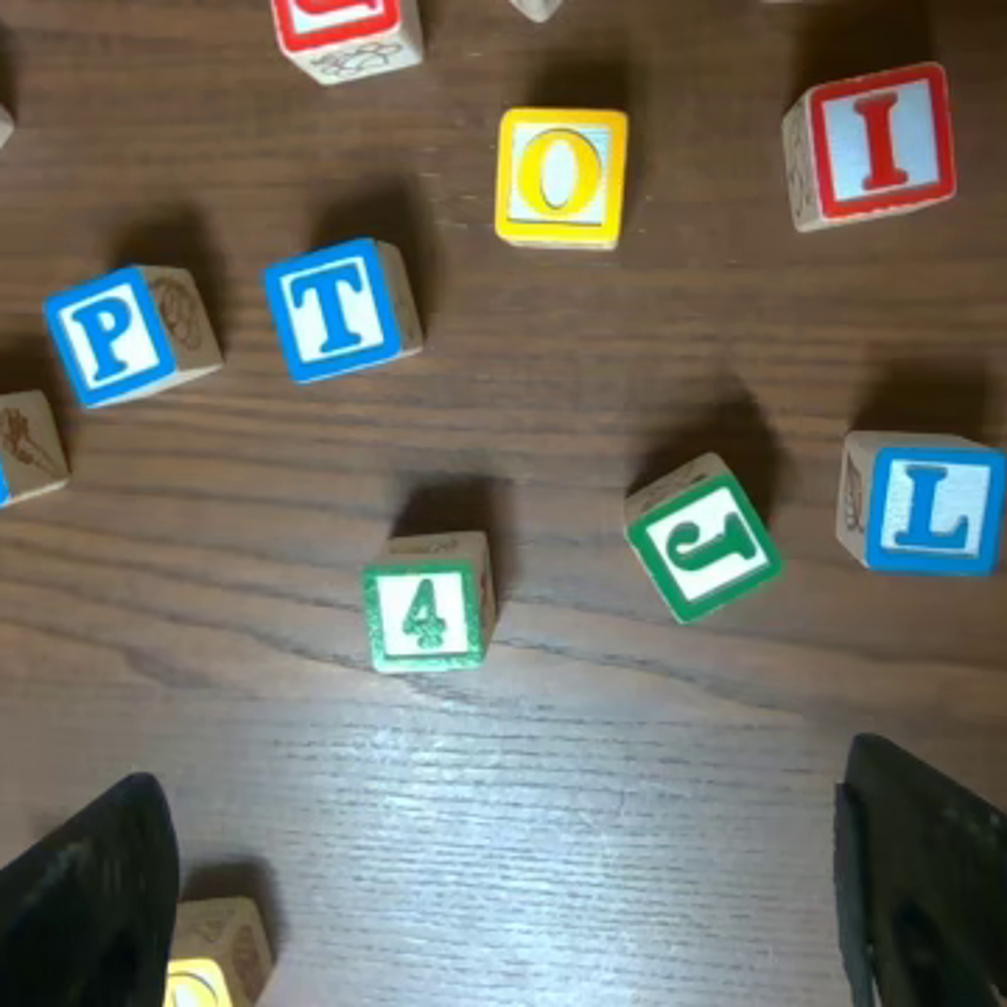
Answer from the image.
> Suppose the yellow cube at pixel <560, 166> leans over sideways onto the red-faced cube at pixel <865, 127>. Which side of the yellow cube at pixel <560, 166> should be propped, left or right, camera's view?
a) right
b) left
a) right
> If the gripper is at the image centre, which way, right or left, must it move in the image to reach the red-faced cube at pixel <865, 127>?
a) left
b) right
b) right
